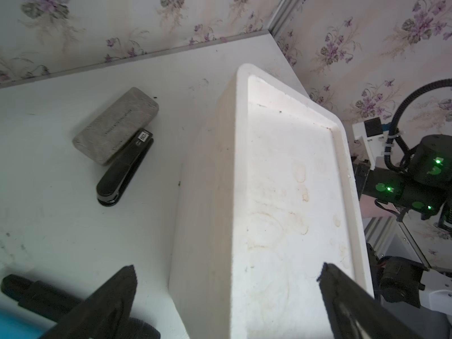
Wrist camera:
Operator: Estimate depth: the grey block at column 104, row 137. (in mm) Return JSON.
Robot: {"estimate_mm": 351}
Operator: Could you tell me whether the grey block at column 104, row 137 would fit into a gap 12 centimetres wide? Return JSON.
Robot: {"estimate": true}
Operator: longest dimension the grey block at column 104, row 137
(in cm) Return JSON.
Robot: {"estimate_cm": 15.9}
